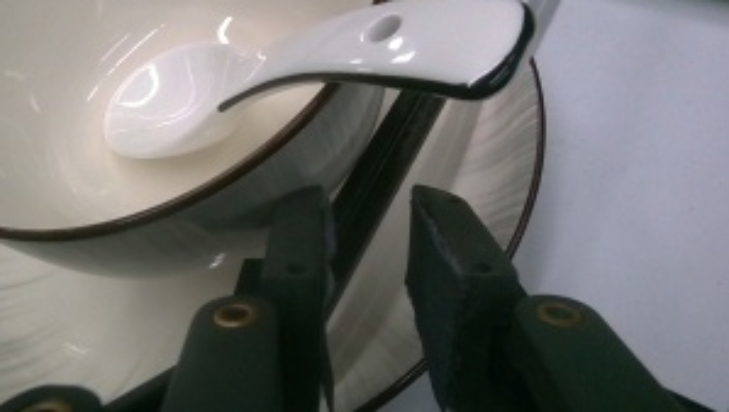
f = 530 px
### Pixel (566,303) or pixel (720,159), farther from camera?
Pixel (720,159)

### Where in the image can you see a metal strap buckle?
This photo doesn't show any metal strap buckle.

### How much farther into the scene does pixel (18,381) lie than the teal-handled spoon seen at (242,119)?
I can't tell, because I don't see any teal-handled spoon.

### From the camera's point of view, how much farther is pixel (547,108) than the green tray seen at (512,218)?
I can't tell, because I don't see any green tray.

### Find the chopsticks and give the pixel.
(410,125)

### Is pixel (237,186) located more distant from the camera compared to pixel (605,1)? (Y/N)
N

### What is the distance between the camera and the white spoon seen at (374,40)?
85 millimetres

